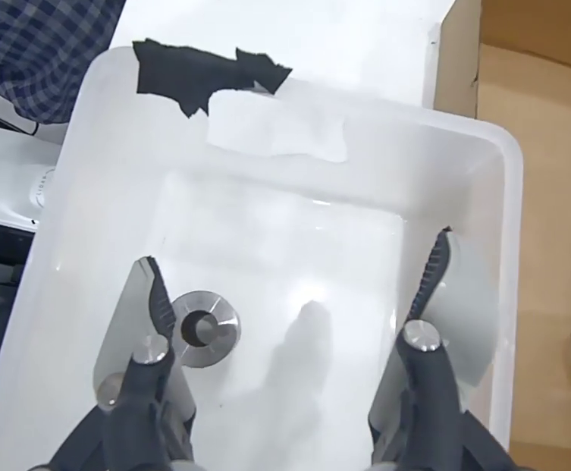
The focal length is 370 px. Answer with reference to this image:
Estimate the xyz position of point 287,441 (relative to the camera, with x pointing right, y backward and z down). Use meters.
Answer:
(0.000, -0.217, 0.128)

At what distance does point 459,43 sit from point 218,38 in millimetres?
179

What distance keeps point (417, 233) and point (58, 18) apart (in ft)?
1.389

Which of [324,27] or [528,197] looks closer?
[528,197]

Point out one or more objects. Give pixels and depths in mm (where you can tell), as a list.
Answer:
- small round metal bushing (205, 329): 181 mm
- clear plastic bin (515, 170)

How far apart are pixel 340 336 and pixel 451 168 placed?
4.87 inches

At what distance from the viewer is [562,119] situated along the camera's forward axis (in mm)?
286

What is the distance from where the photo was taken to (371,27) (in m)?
0.299

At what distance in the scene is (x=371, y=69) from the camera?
0.946 ft

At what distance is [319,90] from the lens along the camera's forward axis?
164 mm

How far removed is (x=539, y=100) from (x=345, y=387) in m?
0.281

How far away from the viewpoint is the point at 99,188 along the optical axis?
0.183 meters

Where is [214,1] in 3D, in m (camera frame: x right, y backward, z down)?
(-0.058, -0.295, -0.186)

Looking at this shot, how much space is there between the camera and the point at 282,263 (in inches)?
9.62

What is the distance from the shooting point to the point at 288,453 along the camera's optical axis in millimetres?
215

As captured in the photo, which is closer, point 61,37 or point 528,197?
point 528,197

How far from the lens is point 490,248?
0.161m

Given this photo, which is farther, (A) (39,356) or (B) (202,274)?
(B) (202,274)
